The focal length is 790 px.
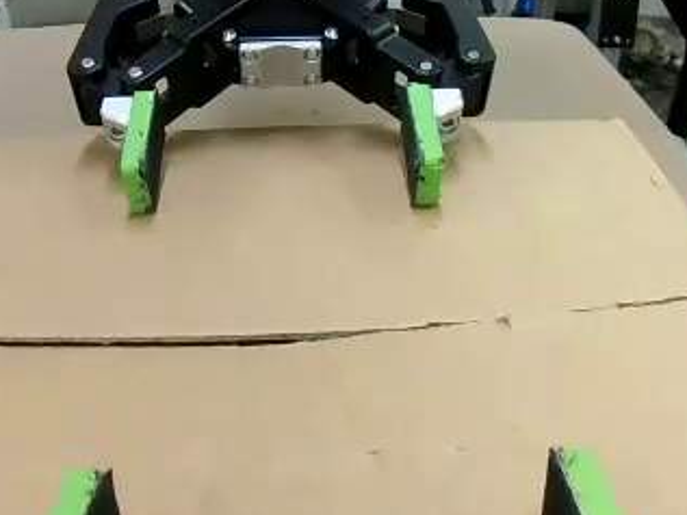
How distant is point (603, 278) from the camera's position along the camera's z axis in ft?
0.73

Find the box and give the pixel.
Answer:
[291,252]

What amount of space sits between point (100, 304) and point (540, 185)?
5.98 inches

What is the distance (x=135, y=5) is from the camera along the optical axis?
28.0 cm

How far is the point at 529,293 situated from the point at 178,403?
0.338 feet

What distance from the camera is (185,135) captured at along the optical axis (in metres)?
0.29

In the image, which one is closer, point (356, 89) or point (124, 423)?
point (124, 423)

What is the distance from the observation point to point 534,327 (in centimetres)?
20.1

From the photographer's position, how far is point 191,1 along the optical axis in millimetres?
283

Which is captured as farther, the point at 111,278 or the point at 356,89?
the point at 356,89

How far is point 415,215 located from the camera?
253mm

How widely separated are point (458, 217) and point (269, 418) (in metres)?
0.11

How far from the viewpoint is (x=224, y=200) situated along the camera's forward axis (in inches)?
10.24

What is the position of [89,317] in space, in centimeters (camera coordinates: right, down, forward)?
(-7.1, 1.7, 21.2)

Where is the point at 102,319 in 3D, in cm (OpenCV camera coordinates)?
(-6.7, 1.8, 21.2)

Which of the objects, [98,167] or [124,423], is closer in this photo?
[124,423]

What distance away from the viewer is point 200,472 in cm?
15.9

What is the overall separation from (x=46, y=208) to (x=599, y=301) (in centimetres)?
18.0
